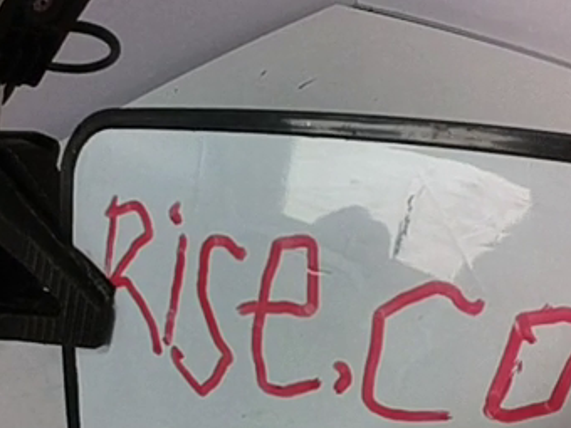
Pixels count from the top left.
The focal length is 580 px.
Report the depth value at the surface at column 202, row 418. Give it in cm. approximately 15.0 centimeters
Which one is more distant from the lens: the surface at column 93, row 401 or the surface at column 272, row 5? the surface at column 272, row 5
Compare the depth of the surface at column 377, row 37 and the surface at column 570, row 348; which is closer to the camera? the surface at column 570, row 348
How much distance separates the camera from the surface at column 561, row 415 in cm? approximately 10.6 centimeters
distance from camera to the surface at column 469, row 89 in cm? approximately 51.6 centimeters
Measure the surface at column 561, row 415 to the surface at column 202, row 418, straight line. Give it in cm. approximately 9.3 centimeters
